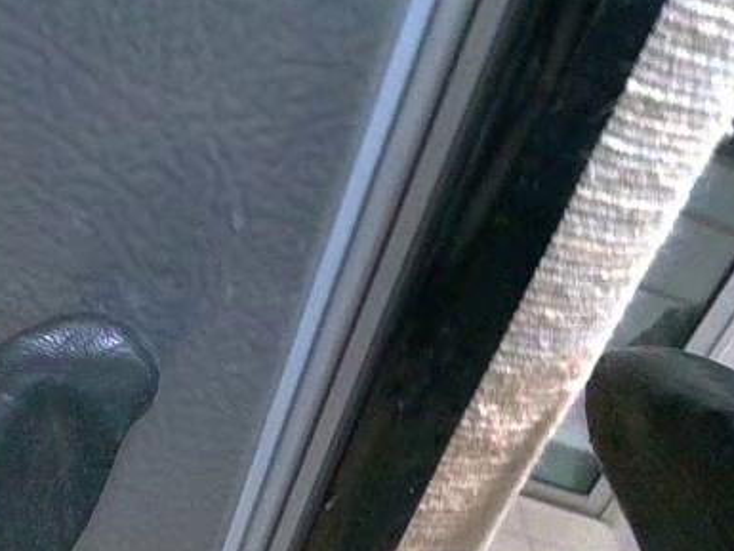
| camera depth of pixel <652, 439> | 9.1 centimetres |
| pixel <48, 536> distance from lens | 7.6 centimetres |
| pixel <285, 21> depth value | 8.0 centimetres |
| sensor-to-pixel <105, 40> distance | 8.2 centimetres |
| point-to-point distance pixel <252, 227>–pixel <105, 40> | 2.6 centimetres |
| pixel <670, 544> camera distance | 8.7 centimetres |
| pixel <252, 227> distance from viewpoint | 9.1 centimetres |
